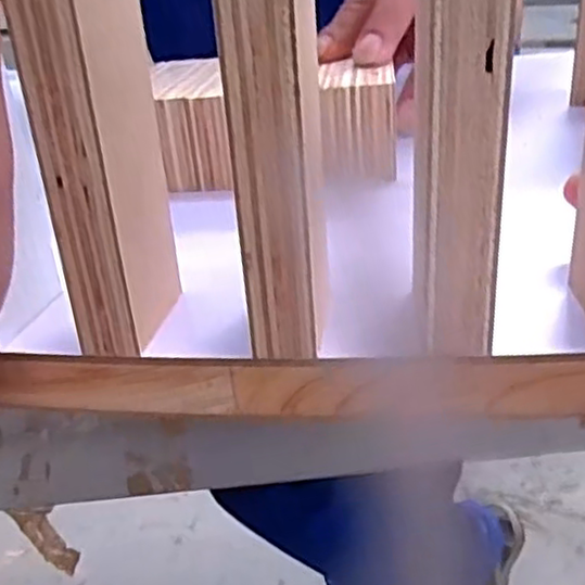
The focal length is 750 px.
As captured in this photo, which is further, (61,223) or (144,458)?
(144,458)

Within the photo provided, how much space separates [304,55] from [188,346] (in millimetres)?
87

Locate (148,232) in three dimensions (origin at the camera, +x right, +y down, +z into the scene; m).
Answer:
(-0.040, -0.017, 0.211)

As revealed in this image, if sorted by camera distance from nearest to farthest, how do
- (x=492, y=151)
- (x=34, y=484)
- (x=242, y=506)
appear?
(x=492, y=151) → (x=34, y=484) → (x=242, y=506)

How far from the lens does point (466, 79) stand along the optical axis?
0.544 ft

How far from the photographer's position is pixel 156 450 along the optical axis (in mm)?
414

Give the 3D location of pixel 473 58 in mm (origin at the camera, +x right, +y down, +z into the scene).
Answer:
(38, -49, 164)

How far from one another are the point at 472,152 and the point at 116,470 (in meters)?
0.31

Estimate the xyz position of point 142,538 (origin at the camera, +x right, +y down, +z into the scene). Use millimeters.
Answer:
(-284, 466, 1381)

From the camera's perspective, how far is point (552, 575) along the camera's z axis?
4.087ft

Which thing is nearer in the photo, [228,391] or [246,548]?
[228,391]

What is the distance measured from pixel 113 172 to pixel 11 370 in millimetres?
74

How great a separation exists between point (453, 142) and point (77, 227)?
0.10 metres

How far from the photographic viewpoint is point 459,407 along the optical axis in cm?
20.0

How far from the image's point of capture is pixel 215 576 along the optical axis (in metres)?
1.30

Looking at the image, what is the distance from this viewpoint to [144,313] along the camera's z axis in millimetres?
210

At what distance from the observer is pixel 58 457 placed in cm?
40.9

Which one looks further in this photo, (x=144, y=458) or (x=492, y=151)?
(x=144, y=458)

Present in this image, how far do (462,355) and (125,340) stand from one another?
91mm

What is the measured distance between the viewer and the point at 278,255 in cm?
18.9

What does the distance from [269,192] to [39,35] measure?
0.207ft

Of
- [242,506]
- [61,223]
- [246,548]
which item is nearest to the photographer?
[61,223]

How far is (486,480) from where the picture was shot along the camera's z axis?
1464mm
